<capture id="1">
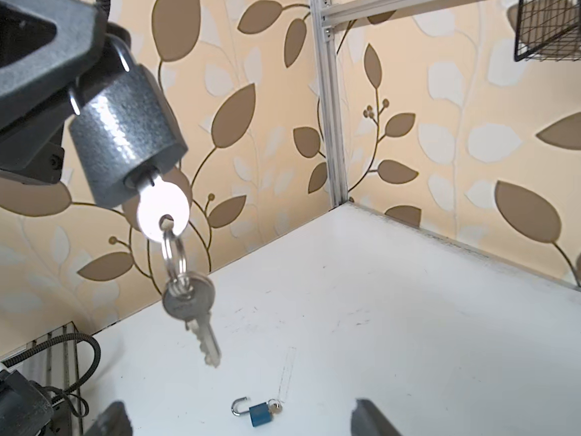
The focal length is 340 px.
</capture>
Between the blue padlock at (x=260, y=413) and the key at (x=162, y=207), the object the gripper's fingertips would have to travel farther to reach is the blue padlock.
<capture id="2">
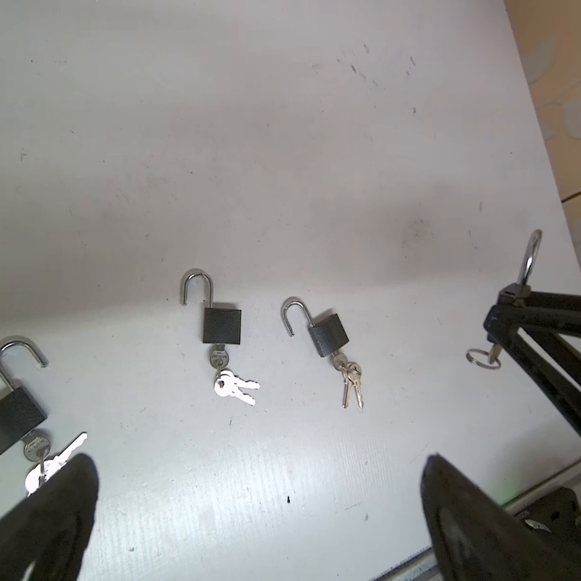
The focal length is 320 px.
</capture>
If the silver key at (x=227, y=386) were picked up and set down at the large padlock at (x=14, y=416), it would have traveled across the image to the left.
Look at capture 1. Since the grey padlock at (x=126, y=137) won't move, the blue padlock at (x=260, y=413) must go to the left in the image to meet it.
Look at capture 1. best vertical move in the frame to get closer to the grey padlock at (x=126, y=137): up
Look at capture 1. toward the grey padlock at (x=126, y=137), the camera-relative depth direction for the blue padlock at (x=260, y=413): closer
